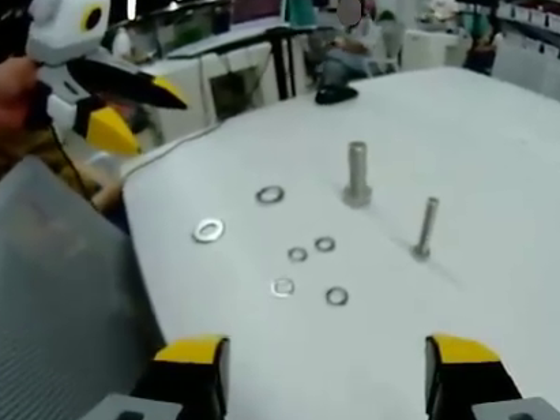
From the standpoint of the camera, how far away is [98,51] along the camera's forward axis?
23.4 cm

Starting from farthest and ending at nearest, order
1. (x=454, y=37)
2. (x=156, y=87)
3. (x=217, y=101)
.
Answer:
(x=454, y=37) → (x=217, y=101) → (x=156, y=87)

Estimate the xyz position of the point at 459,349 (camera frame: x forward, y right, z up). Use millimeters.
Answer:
(78, 61, -50)

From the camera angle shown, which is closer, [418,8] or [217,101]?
[217,101]

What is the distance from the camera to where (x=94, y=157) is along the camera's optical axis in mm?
1005

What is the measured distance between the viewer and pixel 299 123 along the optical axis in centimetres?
52.3

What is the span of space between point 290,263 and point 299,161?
188 mm

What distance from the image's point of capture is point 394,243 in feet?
0.824

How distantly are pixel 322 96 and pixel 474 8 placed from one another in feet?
11.536

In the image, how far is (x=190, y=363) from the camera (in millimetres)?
83

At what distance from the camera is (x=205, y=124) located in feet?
7.005

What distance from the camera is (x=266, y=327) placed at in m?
0.207

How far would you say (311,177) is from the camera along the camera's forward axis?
36.2 cm

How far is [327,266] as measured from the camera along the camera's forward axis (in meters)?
0.245

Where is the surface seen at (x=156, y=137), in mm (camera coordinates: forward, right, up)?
(2964, -1405, 805)

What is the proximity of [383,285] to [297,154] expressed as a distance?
0.255 meters

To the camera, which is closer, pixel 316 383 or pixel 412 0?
pixel 316 383

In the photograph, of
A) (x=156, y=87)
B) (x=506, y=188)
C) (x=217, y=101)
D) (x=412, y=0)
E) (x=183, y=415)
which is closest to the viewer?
(x=183, y=415)

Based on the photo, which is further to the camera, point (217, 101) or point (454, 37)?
point (454, 37)

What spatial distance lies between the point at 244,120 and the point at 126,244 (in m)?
0.361

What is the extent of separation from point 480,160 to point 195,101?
207.0 cm

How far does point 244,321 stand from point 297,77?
7.578 feet

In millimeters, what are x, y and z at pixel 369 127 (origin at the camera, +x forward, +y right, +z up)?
(468, 153, 144)
